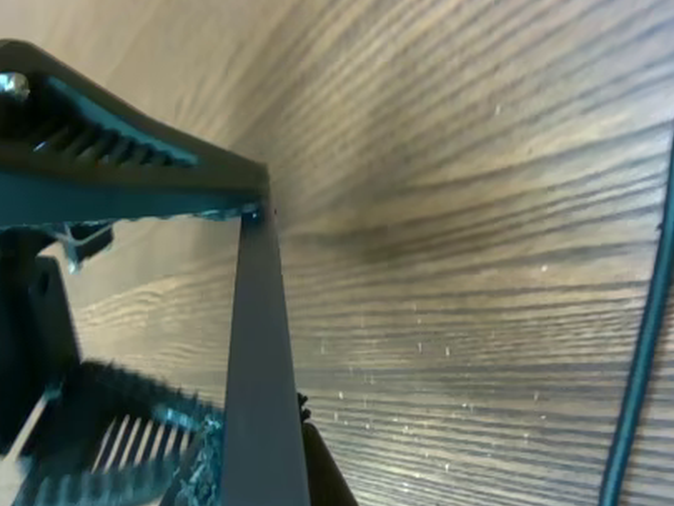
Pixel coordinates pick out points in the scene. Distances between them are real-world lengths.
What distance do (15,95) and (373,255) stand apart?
152 mm

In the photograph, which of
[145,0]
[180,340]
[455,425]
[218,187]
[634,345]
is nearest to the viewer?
[218,187]

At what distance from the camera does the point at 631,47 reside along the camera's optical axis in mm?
162

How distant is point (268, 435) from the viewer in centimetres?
7.2

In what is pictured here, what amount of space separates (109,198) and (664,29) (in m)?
0.152

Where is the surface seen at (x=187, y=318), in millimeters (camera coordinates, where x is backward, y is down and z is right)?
(-366, 46, -104)

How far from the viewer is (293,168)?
277mm

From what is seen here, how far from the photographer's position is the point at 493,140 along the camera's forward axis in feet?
0.635

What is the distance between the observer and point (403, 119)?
22.3cm

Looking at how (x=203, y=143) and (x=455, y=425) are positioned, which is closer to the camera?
(x=203, y=143)

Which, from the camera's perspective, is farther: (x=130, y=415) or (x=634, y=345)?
(x=130, y=415)

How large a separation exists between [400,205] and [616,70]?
0.088 m

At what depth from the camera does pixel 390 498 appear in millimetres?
227

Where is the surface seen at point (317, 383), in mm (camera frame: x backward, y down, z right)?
(-263, 63, -10)

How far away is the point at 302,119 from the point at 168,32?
189 mm

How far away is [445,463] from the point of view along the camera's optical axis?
0.207m

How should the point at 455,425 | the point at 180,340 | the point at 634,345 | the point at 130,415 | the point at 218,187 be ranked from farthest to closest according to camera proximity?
the point at 180,340
the point at 455,425
the point at 130,415
the point at 634,345
the point at 218,187

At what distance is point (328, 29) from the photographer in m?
0.257

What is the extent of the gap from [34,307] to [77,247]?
4.1cm

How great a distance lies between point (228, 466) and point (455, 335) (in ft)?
0.486

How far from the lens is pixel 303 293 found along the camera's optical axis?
269 mm

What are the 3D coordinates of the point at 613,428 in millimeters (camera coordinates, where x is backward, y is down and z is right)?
(-165, 51, 79)

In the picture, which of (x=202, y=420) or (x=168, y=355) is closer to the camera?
(x=202, y=420)
